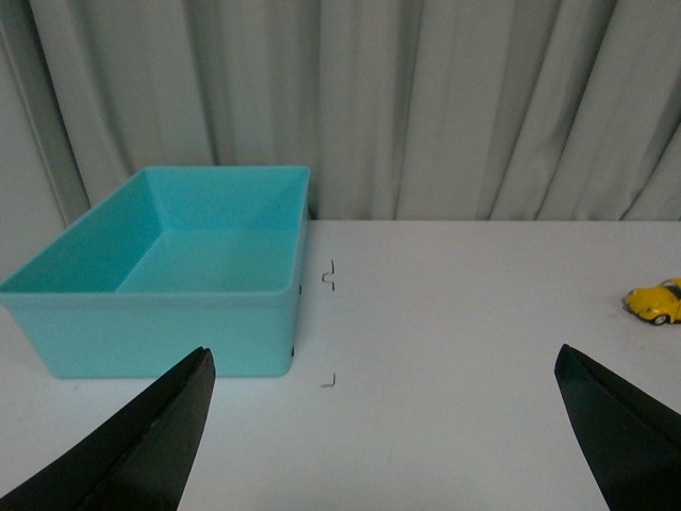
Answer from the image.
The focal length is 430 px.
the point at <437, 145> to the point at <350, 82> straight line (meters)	0.148
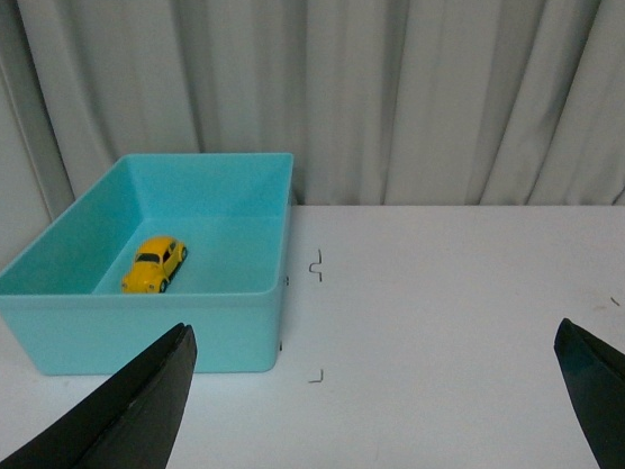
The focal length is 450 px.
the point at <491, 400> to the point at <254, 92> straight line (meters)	0.445
